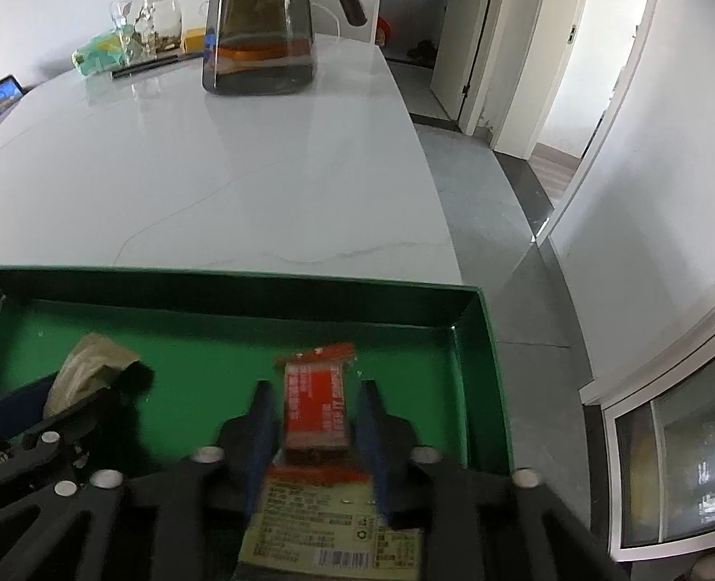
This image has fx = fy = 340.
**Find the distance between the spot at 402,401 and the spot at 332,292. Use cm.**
~5.8 cm

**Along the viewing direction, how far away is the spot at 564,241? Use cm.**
~126.6 cm

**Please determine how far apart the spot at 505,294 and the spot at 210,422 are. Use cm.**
~129.9 cm

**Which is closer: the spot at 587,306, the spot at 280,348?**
the spot at 280,348

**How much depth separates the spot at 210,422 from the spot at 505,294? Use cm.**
~112.5 cm

